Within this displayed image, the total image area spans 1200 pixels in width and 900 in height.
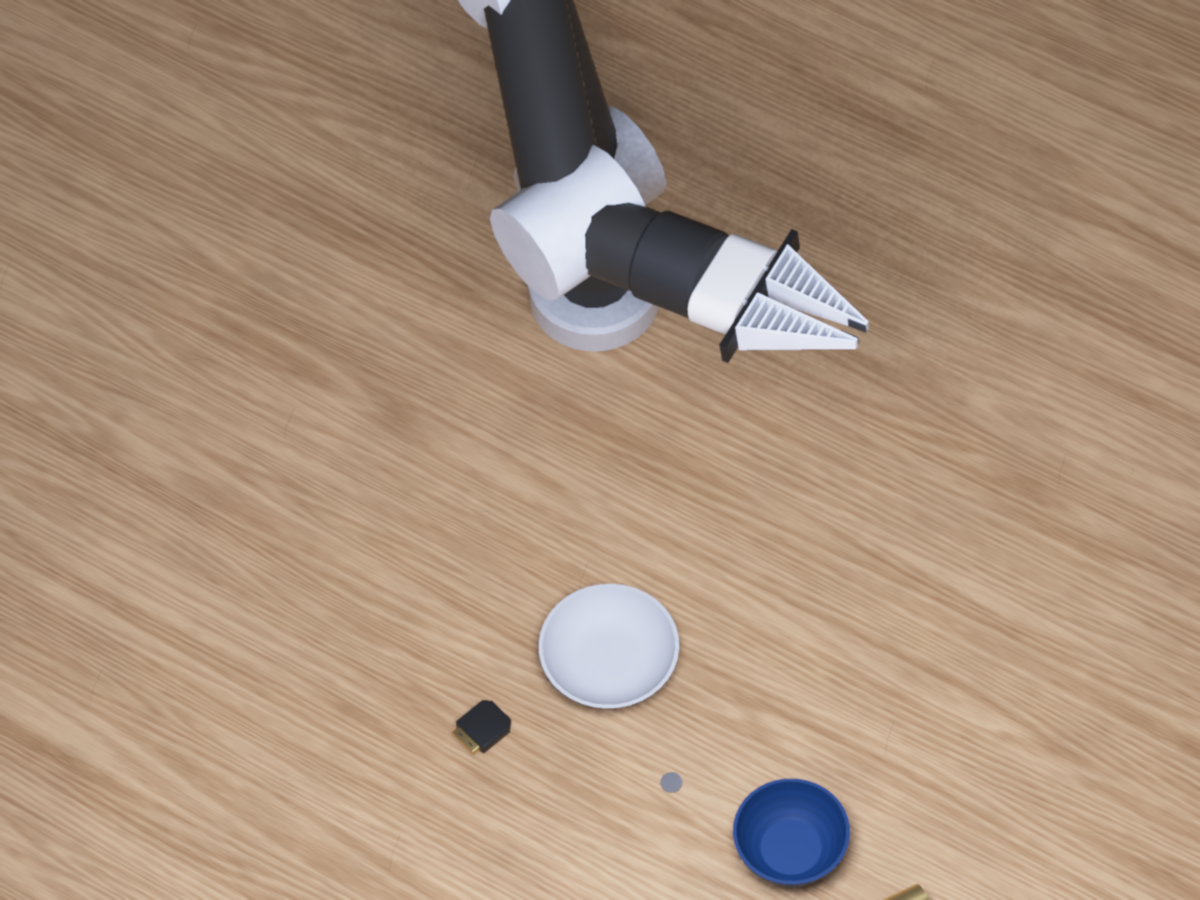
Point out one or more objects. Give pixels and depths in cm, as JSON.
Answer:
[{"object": "bowl", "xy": [791, 832], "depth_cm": 398.5}, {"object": "plug", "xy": [482, 727], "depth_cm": 403.0}]

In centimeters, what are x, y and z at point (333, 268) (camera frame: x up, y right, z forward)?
(15.4, -22.6, 426.4)

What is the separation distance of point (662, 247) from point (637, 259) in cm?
2.2

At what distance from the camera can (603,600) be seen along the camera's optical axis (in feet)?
13.386

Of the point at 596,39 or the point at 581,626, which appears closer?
the point at 581,626

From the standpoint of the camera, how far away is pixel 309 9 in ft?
14.430

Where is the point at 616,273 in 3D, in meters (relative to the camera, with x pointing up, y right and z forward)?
(0.135, 0.013, 3.845)

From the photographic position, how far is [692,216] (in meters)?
4.282

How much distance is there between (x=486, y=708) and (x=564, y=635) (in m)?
0.091

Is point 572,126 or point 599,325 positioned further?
point 599,325

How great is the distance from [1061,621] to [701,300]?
1.549ft

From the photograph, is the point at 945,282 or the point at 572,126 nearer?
the point at 572,126

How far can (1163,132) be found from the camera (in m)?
4.313

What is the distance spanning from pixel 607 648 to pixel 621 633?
0.058 ft

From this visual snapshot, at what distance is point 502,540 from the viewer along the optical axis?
162.52 inches

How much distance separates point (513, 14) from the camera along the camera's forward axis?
3.888m

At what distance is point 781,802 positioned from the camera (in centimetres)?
398.8

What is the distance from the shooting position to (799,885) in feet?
12.912
